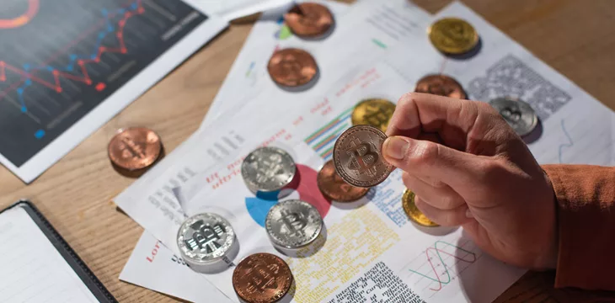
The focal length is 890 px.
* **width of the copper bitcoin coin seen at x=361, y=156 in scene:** 40 mm
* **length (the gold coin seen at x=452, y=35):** 39 mm
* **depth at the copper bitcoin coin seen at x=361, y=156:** 572 mm
